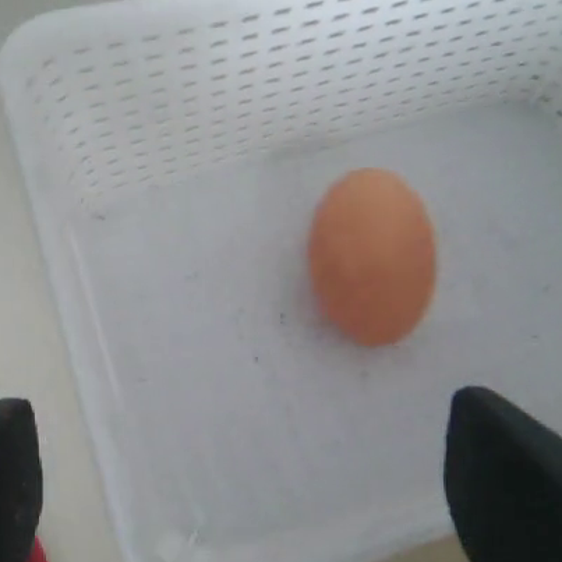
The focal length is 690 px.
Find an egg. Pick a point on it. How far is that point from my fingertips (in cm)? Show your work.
Where the fingertips would meet: pixel (242, 445), depth ≈ 12.0 cm
Egg: pixel (371, 255), depth ≈ 21.8 cm
Forward = object depth − fingertip depth = 21.8 − 12.0 = 9.8 cm
Right of the fingertips ≈ 4.2 cm
Down from the fingertips ≈ -3.2 cm
Straight-line distance = √(forward² + right² + down²) = √(9.8² + 4.2² + (-3.2)²) = 11.1 cm
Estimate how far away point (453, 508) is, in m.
0.119
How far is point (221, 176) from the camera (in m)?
0.260
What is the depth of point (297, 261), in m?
0.254
